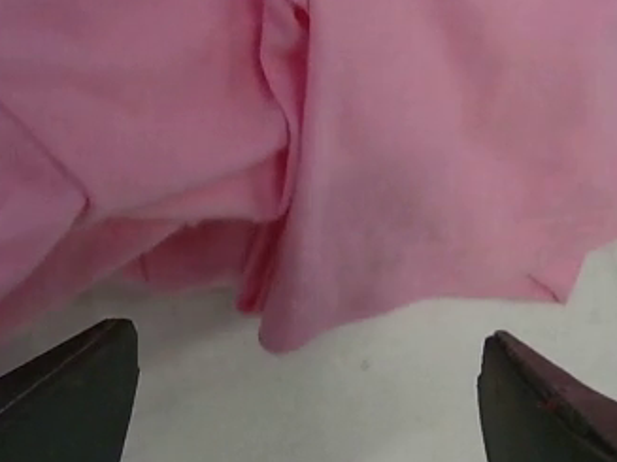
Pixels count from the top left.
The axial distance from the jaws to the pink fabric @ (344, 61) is 1.4 inches.
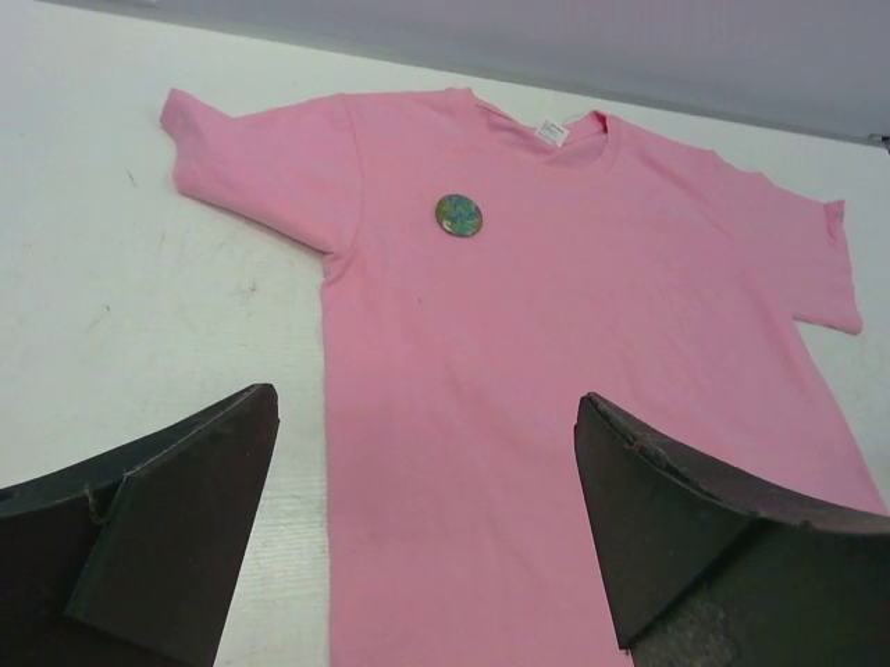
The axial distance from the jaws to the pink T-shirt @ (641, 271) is 11.6 inches.
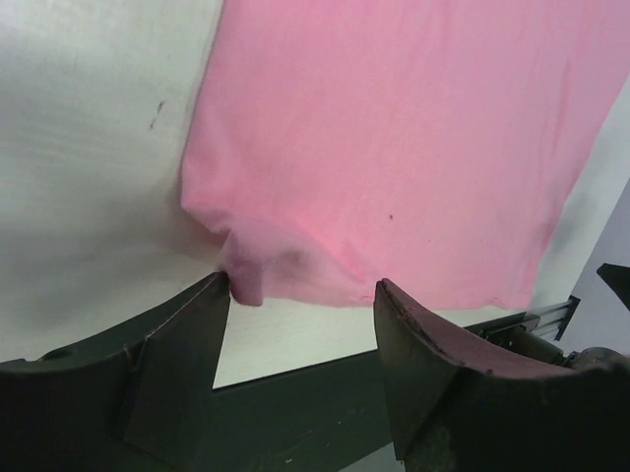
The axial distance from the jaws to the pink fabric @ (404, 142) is 4.3 inches.
